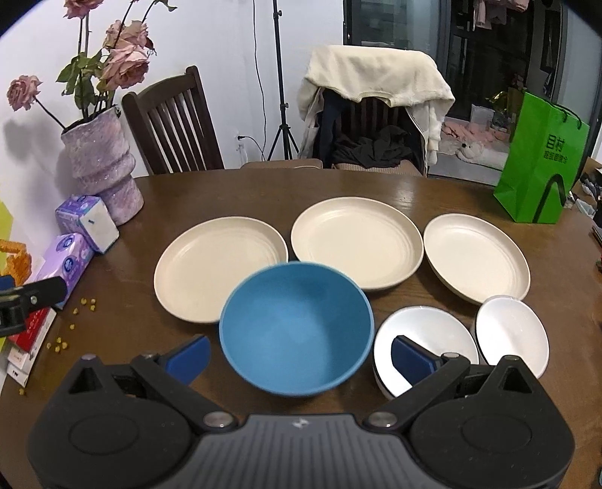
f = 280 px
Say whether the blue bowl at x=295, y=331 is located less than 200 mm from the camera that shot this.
No
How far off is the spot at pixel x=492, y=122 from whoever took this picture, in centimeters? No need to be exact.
266 cm
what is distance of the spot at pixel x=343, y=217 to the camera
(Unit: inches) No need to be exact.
19 in
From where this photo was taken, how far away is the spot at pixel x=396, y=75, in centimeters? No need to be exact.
94 cm
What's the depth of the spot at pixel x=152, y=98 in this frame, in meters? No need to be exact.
0.65 m
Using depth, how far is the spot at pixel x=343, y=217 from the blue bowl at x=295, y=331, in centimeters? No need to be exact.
23 cm
